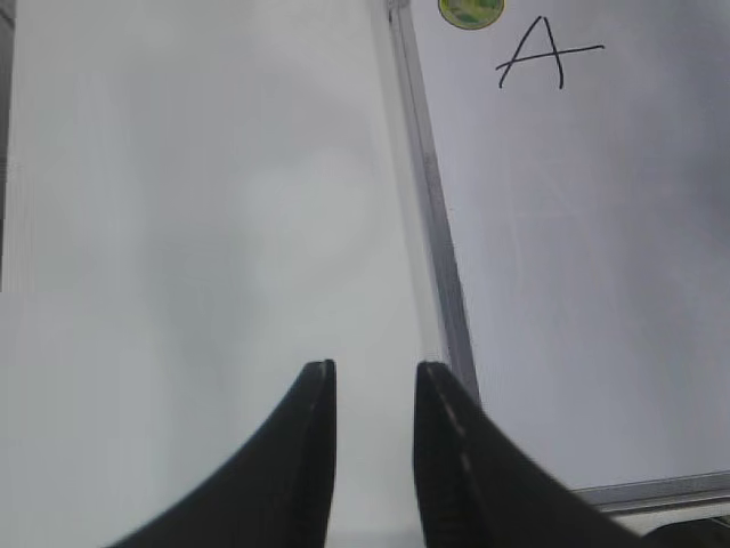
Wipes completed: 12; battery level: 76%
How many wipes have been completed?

12 wipes have been completed.

Estimate the true distance between the spot at (138,215) and the spot located at (205,228). Measure in cm.

5.6

What's the camera depth reading for the spot at (597,64)? Measure in cm.

46.8

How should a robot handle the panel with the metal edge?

It should grip the panel by its frame and avoid rubbing its writing surface, so the marking isn't smudged.

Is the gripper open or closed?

The gripper is open, with a gap between its two dark fingers.

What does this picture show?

Two dark gripper fingers reach over a pale surface beside a metal-edged whiteboard-like panel that has a hand-drawn letter A and a round green and yellow object near the top.

